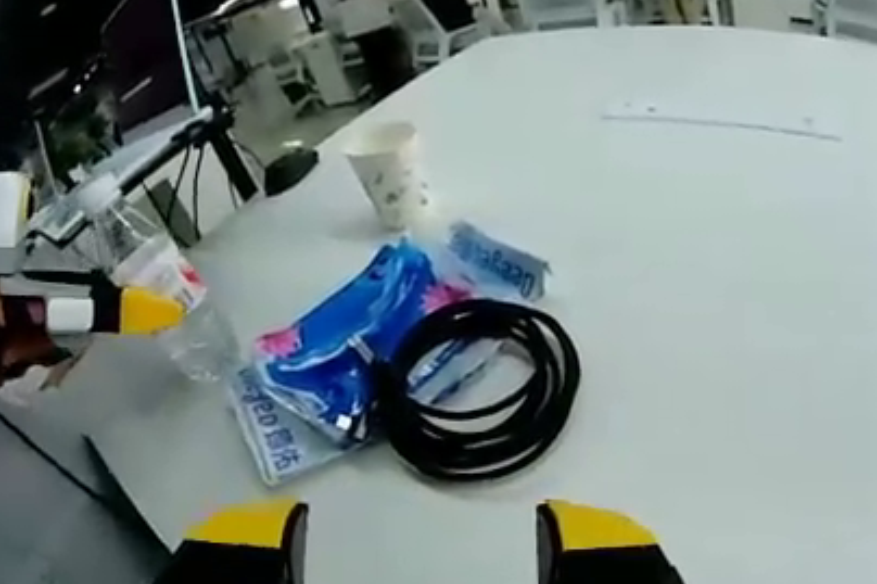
**I need the width of the white paper cup.**
About 0.052 meters.

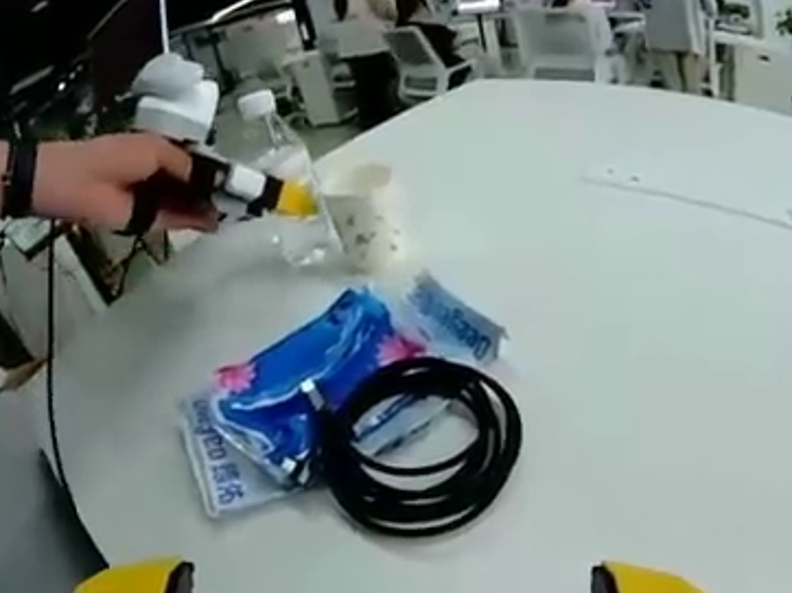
**I need the width of the paper cup.**
About 0.058 meters.

